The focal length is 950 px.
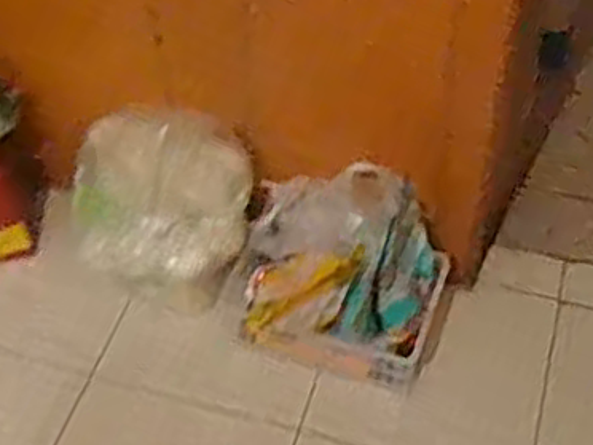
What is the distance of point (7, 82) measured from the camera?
1621mm

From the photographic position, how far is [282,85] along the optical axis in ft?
5.689

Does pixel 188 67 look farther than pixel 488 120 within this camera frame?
Yes

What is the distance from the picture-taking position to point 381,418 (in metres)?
1.558

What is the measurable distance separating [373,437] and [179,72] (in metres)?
0.732

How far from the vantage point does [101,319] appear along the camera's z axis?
5.626 ft

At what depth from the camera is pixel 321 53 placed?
1669mm

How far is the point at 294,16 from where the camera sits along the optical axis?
1.639 metres

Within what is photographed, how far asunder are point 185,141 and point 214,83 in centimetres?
31.3

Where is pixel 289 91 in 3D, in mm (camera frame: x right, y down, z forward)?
(-13, -241, 1740)

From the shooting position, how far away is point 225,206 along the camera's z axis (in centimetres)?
151.6

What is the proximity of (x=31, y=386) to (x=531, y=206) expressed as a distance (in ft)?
3.245

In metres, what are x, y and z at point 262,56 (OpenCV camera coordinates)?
(-0.062, -0.300, 1.706)

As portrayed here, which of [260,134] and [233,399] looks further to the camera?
[260,134]

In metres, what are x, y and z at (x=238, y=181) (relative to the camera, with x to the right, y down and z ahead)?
(-0.092, -0.066, 1.494)

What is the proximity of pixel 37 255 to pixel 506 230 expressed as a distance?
0.894 m

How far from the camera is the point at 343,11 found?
160.0 centimetres

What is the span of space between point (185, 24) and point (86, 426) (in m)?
0.721

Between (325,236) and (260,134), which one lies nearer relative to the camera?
(325,236)

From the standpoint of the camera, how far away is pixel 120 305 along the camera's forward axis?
172.0 cm

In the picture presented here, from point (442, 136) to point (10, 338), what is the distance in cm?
85.0
